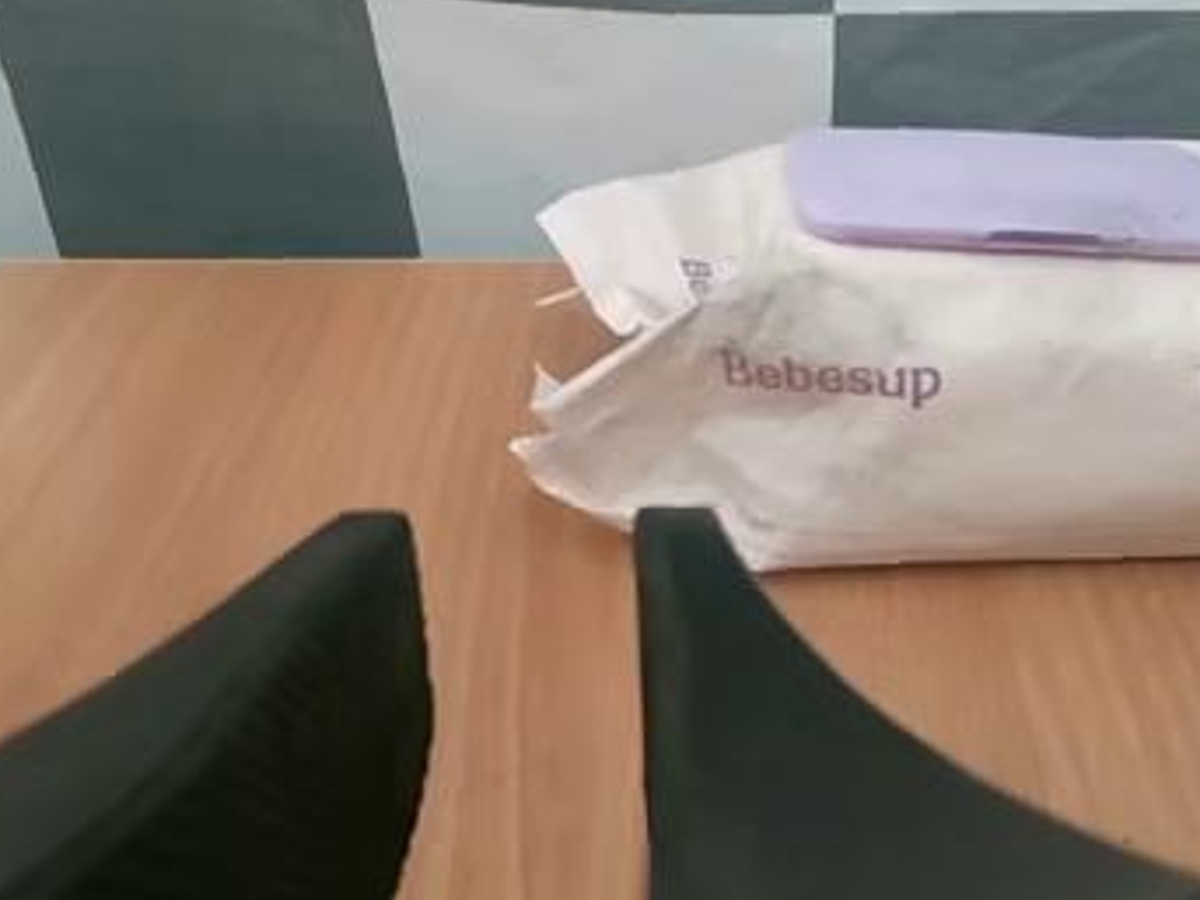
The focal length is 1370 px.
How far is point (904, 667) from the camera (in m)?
0.304
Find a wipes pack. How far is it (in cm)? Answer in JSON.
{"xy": [1026, 425], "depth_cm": 29.7}
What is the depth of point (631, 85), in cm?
43.9
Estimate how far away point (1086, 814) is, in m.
0.269
